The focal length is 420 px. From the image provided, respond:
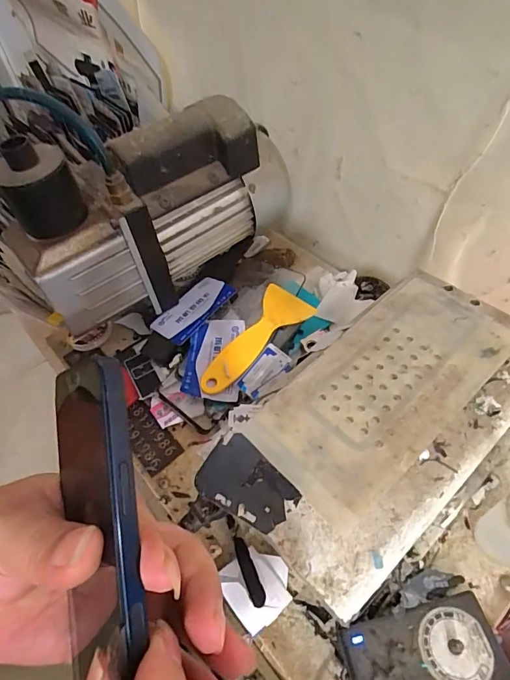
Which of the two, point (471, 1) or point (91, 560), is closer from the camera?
point (91, 560)

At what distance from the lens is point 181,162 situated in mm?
376

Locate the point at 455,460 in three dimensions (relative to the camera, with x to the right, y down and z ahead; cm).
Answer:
(12.9, 7.8, 26.8)

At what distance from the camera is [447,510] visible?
319 mm

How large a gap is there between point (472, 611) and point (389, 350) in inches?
6.65

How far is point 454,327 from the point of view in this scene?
0.268 meters

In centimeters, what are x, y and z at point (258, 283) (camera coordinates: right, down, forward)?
(0.4, -6.0, 44.7)

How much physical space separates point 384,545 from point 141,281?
29.7 cm

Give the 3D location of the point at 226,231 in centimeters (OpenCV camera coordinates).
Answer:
(-2.9, -11.3, 43.3)

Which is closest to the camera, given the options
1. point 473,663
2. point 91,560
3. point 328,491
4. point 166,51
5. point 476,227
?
point 91,560

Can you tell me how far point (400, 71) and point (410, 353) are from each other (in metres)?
0.310

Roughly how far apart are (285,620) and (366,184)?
1.398 feet

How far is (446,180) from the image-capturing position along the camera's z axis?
396 millimetres

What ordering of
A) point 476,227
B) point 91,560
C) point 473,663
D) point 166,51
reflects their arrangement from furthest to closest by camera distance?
1. point 166,51
2. point 476,227
3. point 473,663
4. point 91,560

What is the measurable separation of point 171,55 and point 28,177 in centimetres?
45.2

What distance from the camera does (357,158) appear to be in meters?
0.465

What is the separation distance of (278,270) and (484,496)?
27.7 cm

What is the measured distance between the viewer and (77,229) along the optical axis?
1.117 feet

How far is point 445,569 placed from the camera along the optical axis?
0.972 feet

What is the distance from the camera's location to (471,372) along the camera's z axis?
24.7 centimetres

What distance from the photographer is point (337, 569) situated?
236 millimetres

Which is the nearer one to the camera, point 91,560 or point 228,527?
point 91,560

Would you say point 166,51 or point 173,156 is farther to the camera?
point 166,51
